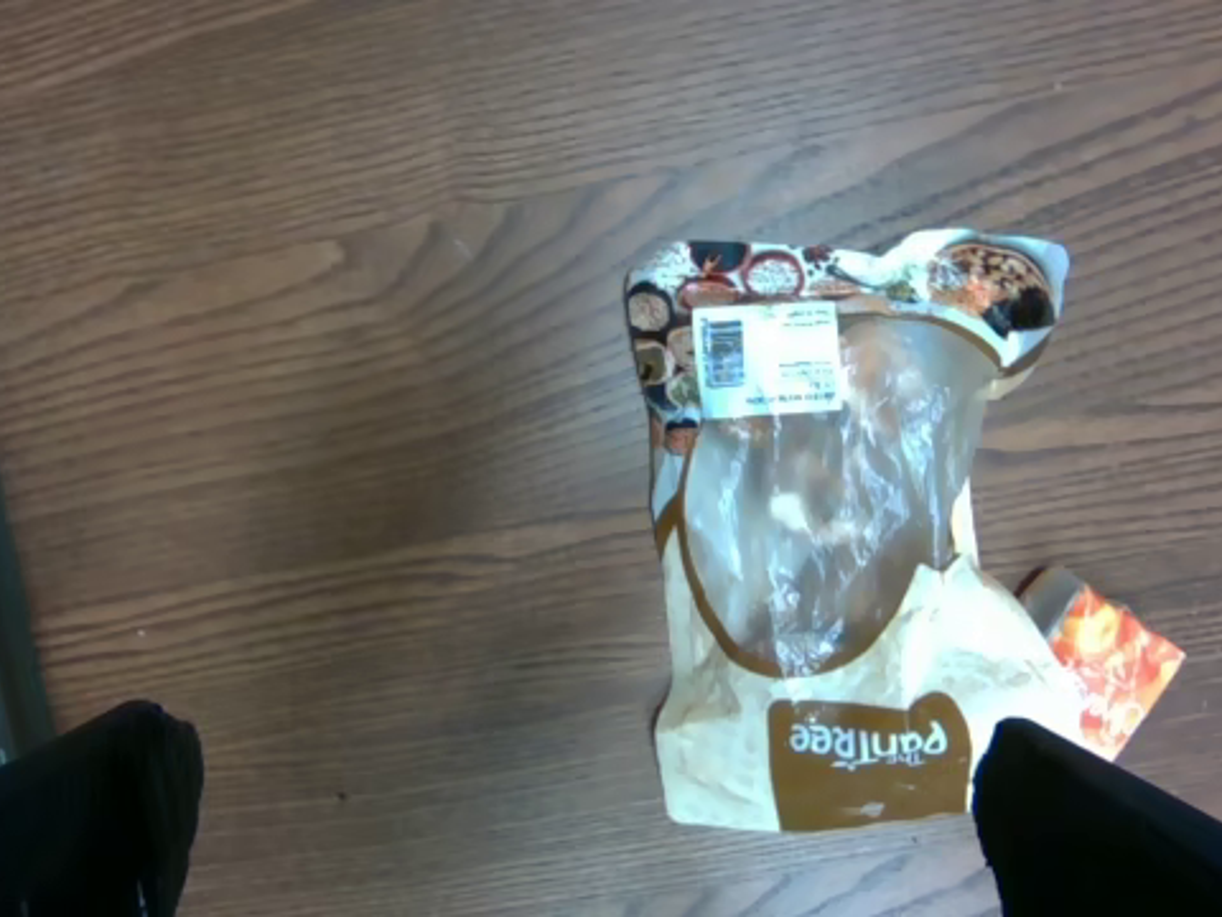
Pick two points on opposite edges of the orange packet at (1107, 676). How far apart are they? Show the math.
Physical size ≈ 5.2 cm
Edge pixels: (1033, 619), (1150, 710)
Apparent size = √((1150 - 1033)² + (710 - 619)²) = 148 px
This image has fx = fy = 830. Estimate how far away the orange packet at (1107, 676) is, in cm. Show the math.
Distance from the camera = focal length · physical size / apparent size = 830 · 5.2 / 148 = 29.2 cm
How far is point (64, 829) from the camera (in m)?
0.07
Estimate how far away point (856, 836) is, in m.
0.33
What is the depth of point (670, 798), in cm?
32.8
